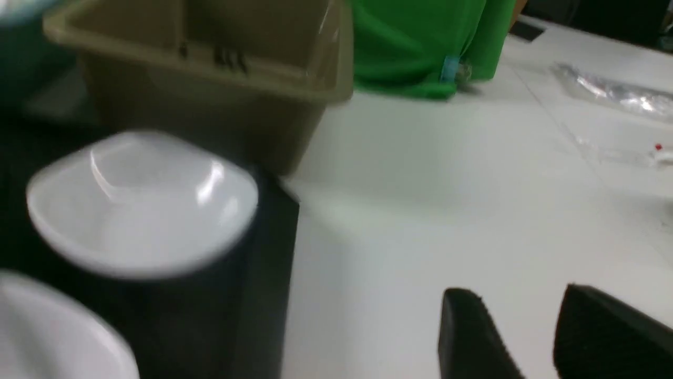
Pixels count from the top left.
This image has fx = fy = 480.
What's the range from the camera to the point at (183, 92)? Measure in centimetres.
35.8

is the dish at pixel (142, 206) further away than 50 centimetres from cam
No

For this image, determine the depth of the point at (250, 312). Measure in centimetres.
25.6

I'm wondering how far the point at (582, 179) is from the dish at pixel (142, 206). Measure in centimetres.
45.4

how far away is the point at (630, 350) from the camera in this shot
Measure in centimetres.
8.9

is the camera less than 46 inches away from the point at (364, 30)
Yes

